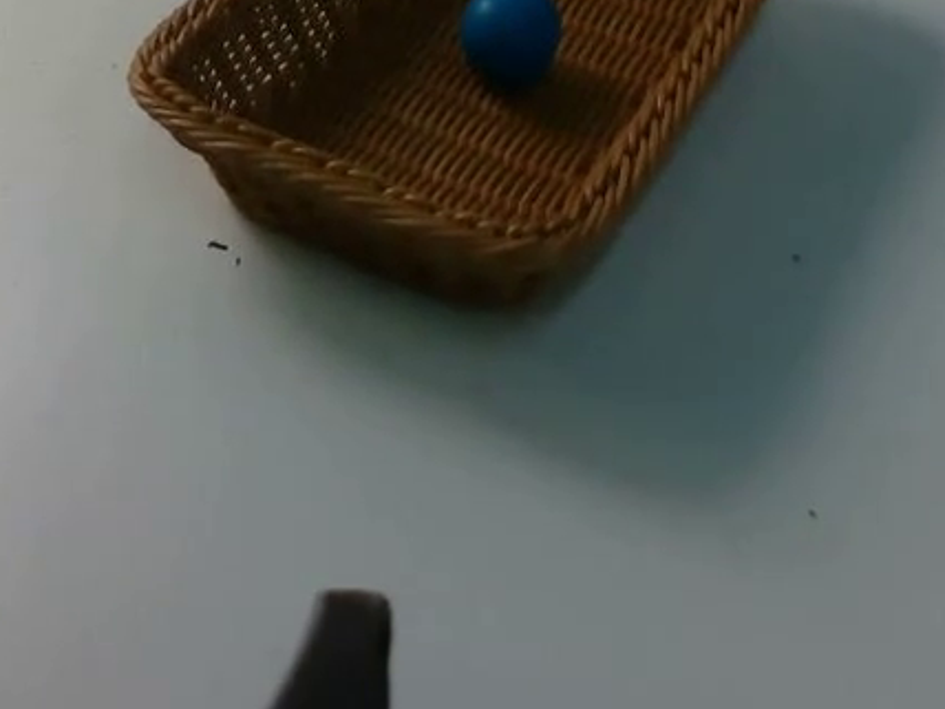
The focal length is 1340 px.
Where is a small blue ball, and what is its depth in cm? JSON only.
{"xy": [508, 18], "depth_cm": 56.0}
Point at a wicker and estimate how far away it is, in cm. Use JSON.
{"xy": [312, 73], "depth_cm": 58.7}
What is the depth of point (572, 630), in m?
0.42
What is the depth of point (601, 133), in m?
0.56
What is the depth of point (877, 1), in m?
0.63
